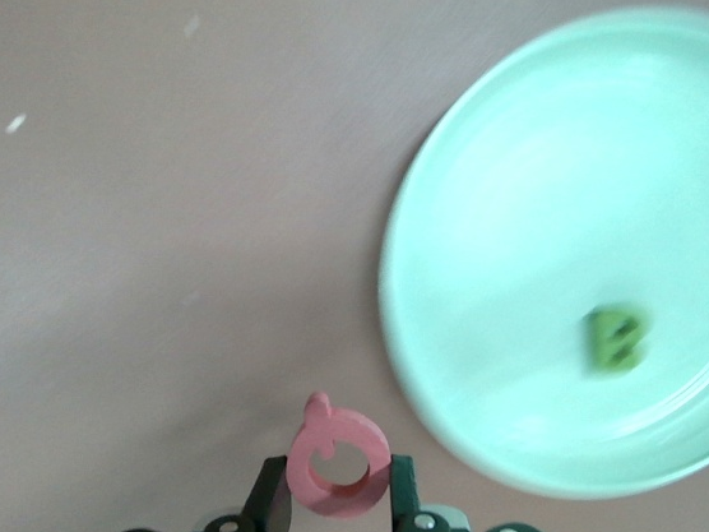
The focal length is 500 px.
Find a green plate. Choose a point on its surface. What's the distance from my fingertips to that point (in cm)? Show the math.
Where the fingertips would meet: at (337, 482), depth ≈ 16.4 cm
Green plate: at (533, 186), depth ≈ 21.4 cm
Ahead = object depth - fingertip depth = 21.4 - 16.4 = 5.0 cm
Right of the fingertips ≈ 8.2 cm
Down from the fingertips ≈ -11.0 cm
Total distance = √(ahead² + right² + down²) = √(5.0² + 8.2² + (-11.0)²) = 14.6 cm
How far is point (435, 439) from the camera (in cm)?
23.9
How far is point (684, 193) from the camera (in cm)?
21.9
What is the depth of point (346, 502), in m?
0.151
